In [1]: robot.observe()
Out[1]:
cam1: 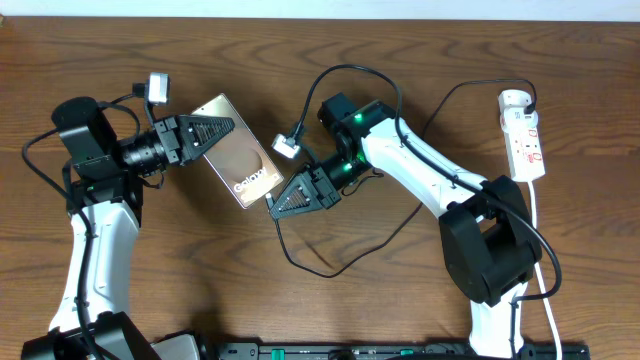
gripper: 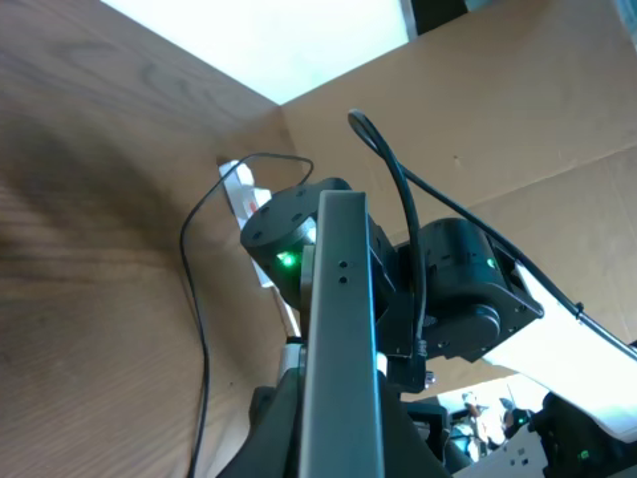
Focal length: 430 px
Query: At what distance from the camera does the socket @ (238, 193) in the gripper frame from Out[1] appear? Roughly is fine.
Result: Approximately 68 centimetres.
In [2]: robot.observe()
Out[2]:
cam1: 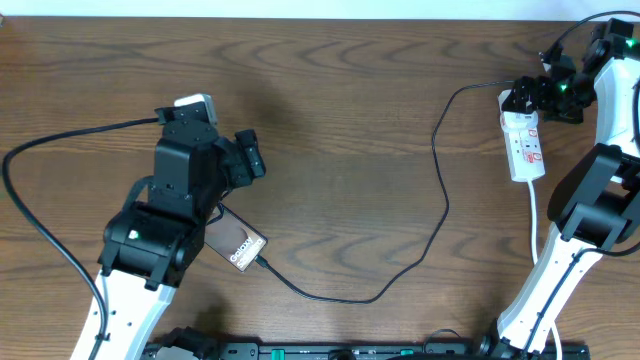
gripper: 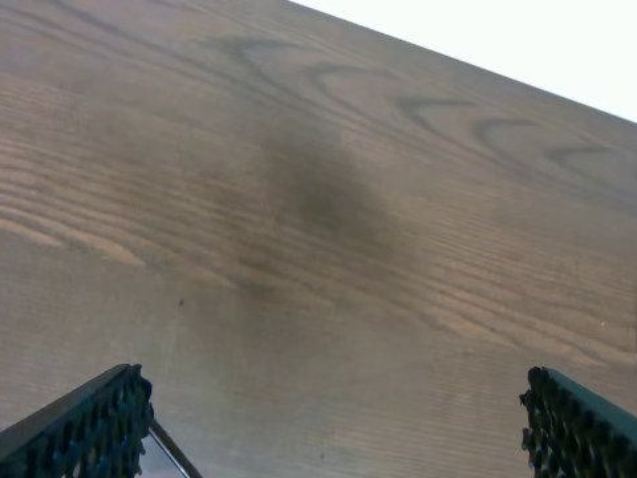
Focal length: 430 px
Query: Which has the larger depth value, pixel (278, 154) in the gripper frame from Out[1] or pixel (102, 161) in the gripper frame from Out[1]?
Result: The more distant is pixel (278, 154) in the gripper frame from Out[1].
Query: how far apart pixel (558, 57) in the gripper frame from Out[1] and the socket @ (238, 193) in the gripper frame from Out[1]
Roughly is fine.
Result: The distance is about 74 centimetres.
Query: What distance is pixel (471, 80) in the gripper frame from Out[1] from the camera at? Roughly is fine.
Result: 95 centimetres.
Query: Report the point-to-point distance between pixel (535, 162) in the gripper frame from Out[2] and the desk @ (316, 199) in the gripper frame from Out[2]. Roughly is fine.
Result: Roughly 28 centimetres.
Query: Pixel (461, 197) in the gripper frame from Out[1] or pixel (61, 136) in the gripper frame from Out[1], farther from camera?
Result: Pixel (461, 197) in the gripper frame from Out[1] is further.
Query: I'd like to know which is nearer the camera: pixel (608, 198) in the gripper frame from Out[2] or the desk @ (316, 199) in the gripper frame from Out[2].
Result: The desk @ (316, 199) in the gripper frame from Out[2] is nearer the lens.
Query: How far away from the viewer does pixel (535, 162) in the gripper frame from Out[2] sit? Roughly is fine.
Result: Roughly 50 centimetres.
